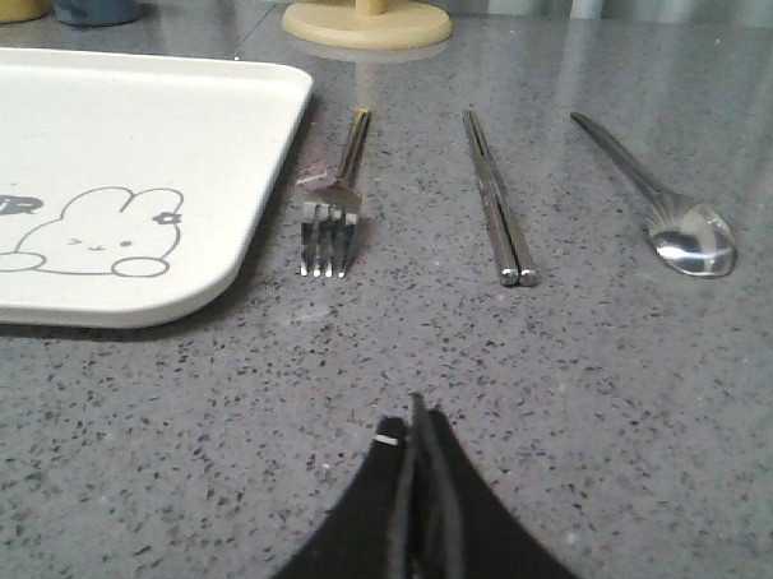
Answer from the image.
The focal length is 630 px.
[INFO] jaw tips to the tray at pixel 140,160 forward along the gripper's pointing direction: 216 mm
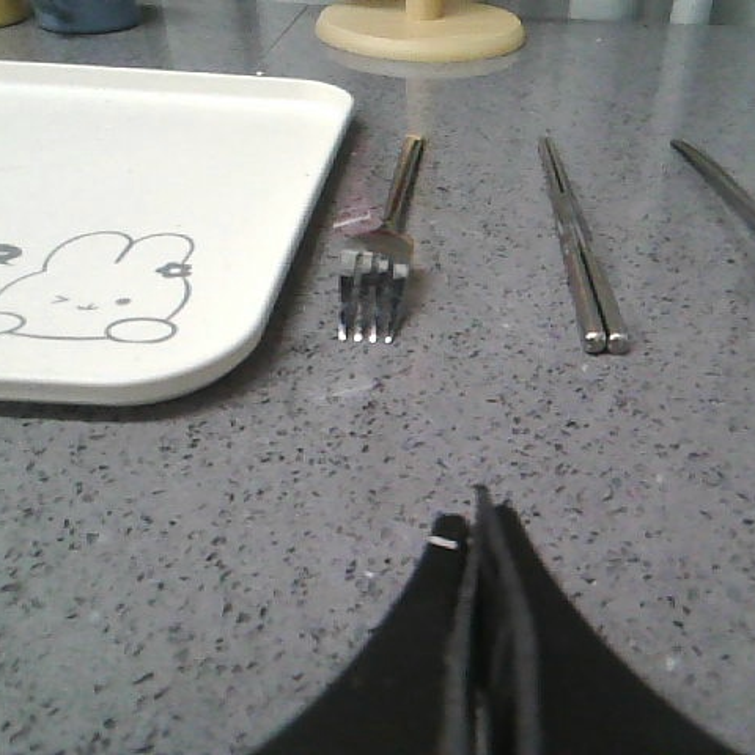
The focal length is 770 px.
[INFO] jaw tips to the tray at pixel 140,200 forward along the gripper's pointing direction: 214 mm
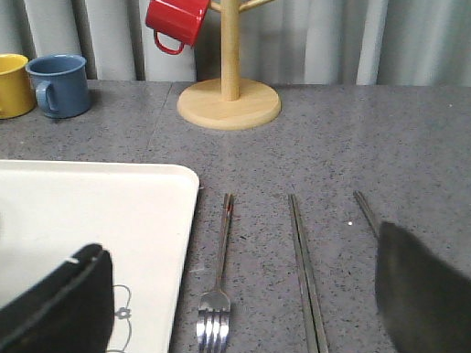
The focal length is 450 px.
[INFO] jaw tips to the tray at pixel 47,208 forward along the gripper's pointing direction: 298 mm
